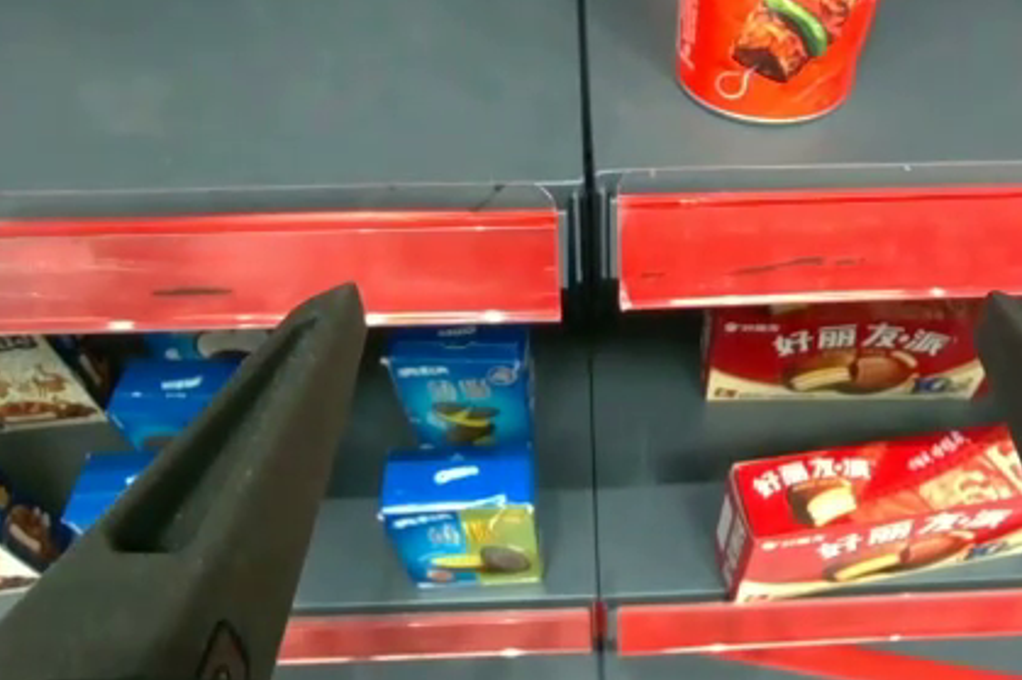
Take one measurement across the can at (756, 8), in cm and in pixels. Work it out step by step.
Physical span ≈ 6.4 cm
Endpoints: (678, 6), (870, 13)
Apparent span = √((870 - 678)² + (13 - 6)²) = 192 px
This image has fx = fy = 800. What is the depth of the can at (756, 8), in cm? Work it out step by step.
Distance = focal length · physical span / apparent span = 800 · 6.4 / 192 = 26.7 cm
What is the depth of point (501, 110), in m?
0.293
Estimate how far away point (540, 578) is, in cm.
60.8
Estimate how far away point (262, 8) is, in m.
0.335
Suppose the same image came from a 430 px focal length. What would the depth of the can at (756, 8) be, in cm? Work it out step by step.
Distance = focal length · physical span / apparent span = 430 · 6.4 / 192 = 14.3 cm
